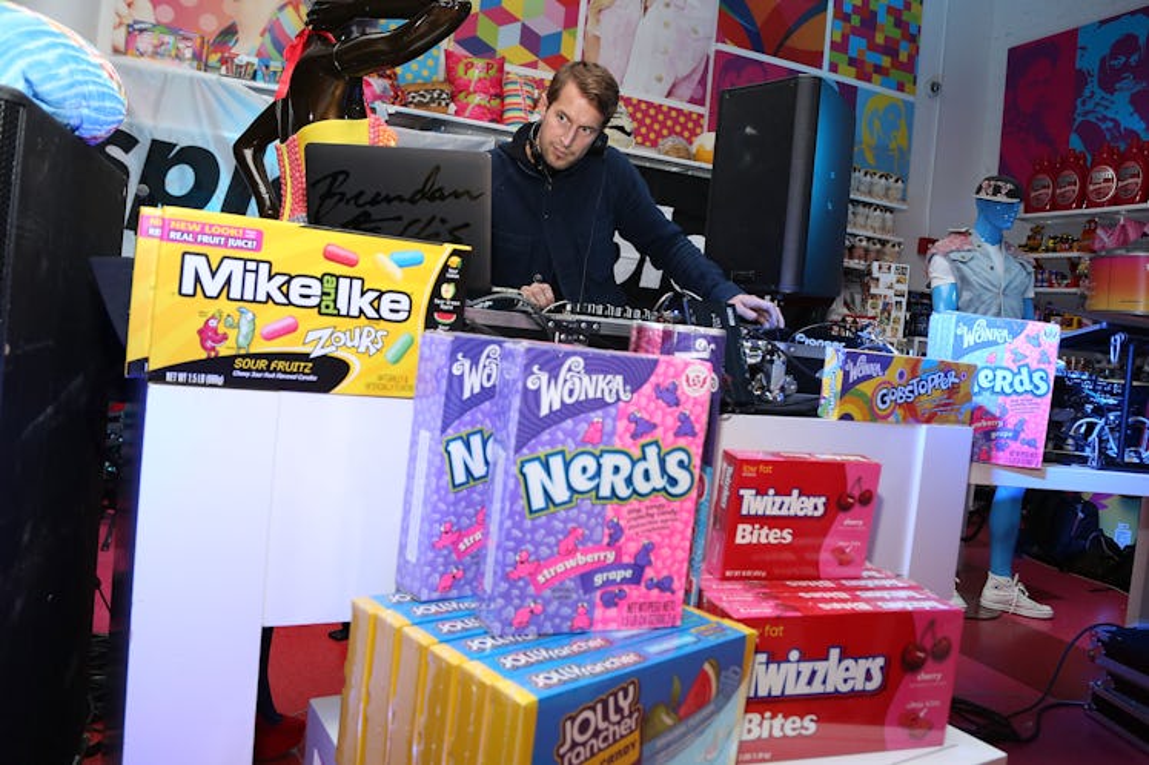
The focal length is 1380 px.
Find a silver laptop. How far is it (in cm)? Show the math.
Location: (406, 197)
Edges: (304, 166), (489, 221)
Size in the image = √((489 - 304)² + (221 - 166)²) = 193 px
Actual size ≈ 29.3 cm
Distance from the camera = focal length · actual size / size in the image = 1380 · 29.3 / 193 = 209.5 cm
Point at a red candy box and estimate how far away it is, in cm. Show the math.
Location: (791, 515)
Edges: (710, 529), (877, 500)
Size in the image = √((877 - 710)² + (529 - 500)²) = 169 px
Actual size ≈ 21.6 cm
Distance from the camera = focal length · actual size / size in the image = 1380 · 21.6 / 169 = 176.4 cm
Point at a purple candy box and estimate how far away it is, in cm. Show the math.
Location: (447, 464)
Edges: (435, 599), (463, 335)
Size in the image = √((463 - 435)² + (599 - 335)²) = 265 px
Actual size ≈ 30.4 cm
Distance from the camera = focal length · actual size / size in the image = 1380 · 30.4 / 265 = 158.3 cm
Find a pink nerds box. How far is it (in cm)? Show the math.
Location: (593, 490)
Edges: (566, 632), (618, 352)
Size in the image = √((618 - 566)² + (632 - 352)²) = 285 px
Actual size ≈ 31.3 cm
Distance from the camera = focal length · actual size / size in the image = 1380 · 31.3 / 285 = 151.6 cm
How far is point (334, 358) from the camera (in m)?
1.644
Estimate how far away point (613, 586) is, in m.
1.543
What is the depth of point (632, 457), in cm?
154.8
